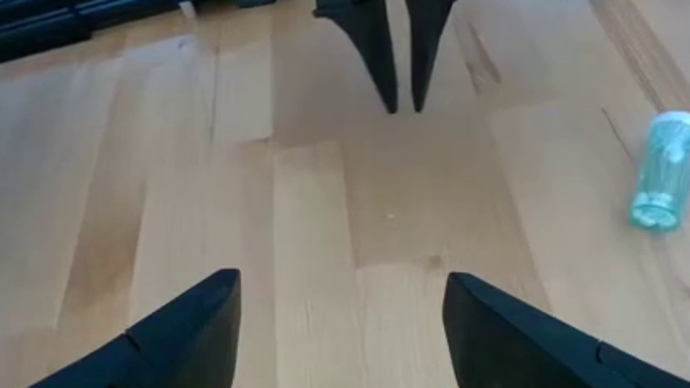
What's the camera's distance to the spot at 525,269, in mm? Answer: 287
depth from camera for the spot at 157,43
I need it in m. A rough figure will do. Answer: 0.47
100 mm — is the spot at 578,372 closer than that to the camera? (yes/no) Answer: Yes.
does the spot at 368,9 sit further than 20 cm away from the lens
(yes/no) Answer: Yes.
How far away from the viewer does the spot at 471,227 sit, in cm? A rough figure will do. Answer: 31
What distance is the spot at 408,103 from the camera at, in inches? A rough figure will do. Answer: 15
